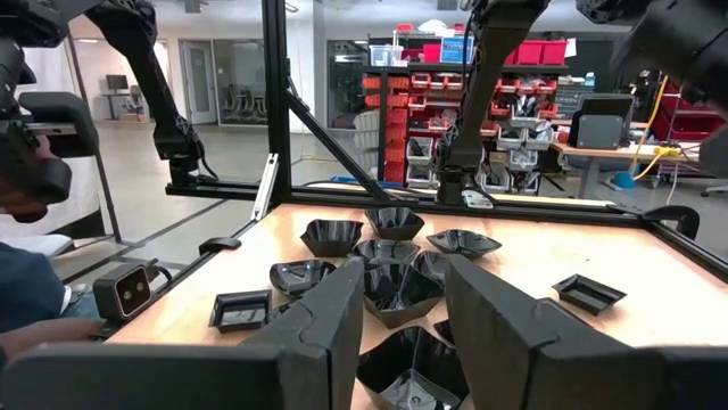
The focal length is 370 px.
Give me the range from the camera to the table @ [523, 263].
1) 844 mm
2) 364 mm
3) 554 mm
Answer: 3
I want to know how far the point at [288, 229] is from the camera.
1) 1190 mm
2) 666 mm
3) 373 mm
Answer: 2
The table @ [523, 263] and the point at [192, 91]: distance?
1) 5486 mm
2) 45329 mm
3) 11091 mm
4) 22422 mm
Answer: 1
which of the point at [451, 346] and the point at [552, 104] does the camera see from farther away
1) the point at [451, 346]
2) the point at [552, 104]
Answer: 2
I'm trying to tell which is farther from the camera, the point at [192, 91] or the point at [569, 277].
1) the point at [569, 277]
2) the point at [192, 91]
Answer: 2
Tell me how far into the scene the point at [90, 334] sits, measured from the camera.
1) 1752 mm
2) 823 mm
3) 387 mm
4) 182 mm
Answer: 3
